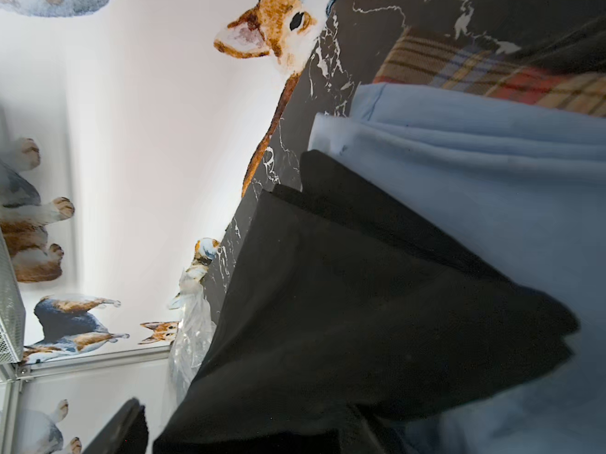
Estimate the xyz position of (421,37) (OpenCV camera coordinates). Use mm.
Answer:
(65, -101, 197)

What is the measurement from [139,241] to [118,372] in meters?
0.549

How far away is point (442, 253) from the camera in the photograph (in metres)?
0.132

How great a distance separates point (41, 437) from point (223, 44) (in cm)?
94.8

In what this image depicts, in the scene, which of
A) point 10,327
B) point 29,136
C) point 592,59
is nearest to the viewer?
point 592,59

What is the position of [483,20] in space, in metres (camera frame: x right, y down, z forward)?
(0.105, -0.116, 0.214)

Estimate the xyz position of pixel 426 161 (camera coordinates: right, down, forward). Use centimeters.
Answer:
(5.0, -2.5, 14.4)

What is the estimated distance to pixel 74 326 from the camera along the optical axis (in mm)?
654

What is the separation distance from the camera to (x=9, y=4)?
0.233 m

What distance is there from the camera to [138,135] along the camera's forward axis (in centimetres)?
37.3

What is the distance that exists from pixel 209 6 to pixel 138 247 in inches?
15.65

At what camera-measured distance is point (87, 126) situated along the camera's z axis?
33.6cm

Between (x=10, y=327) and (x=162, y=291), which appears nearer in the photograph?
(x=10, y=327)

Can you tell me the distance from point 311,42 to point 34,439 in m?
1.010

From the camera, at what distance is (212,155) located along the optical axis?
444 mm

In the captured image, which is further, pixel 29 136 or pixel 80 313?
pixel 80 313

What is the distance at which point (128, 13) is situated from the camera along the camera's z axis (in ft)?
0.911

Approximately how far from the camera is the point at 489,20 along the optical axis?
21.2cm

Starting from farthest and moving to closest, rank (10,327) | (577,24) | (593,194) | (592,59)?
(10,327) > (577,24) > (592,59) > (593,194)

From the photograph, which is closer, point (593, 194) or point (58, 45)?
point (593, 194)

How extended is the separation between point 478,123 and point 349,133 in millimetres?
61

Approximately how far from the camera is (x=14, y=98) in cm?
28.2

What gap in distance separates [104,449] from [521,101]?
0.621ft
